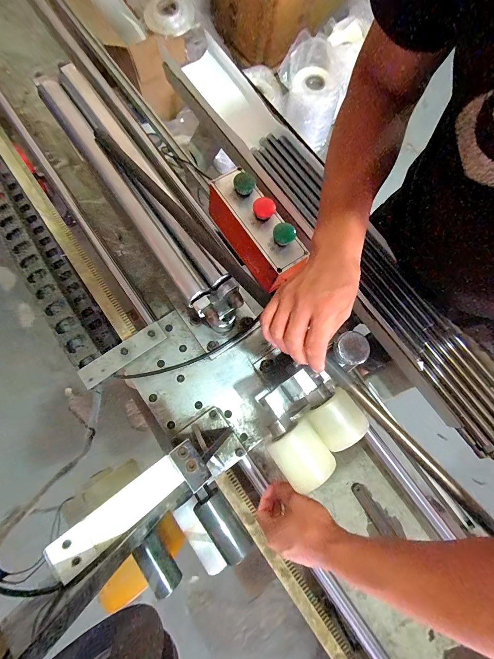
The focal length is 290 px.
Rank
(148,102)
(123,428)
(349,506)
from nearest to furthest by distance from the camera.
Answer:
(123,428)
(349,506)
(148,102)

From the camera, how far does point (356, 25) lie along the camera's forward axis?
1235 mm

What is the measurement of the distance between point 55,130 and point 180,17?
81.9cm

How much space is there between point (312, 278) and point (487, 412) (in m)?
0.481

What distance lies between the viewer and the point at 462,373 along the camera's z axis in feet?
1.809

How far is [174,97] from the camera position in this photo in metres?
1.340

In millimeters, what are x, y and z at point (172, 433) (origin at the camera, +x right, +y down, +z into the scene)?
(-133, 184, 506)

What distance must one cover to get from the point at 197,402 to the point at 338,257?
353mm

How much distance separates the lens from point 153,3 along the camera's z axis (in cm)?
107.1

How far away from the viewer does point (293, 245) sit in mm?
487

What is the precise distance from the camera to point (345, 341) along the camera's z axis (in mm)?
392

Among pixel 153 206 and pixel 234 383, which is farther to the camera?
pixel 234 383

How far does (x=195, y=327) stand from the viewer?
1.779 ft

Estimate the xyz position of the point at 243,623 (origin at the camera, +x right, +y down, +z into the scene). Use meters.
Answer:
(-0.013, 1.141, 1.106)

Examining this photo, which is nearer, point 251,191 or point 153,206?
point 153,206

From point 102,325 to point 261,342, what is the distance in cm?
53.6

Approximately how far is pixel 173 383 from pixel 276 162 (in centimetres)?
53.6

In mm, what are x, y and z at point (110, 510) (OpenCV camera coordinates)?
(-116, 153, 241)

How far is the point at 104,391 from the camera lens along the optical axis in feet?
1.686

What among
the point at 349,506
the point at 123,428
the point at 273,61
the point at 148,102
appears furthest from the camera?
the point at 273,61

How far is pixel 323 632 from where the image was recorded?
1.748 ft

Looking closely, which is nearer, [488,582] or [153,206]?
[488,582]

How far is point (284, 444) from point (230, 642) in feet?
4.206
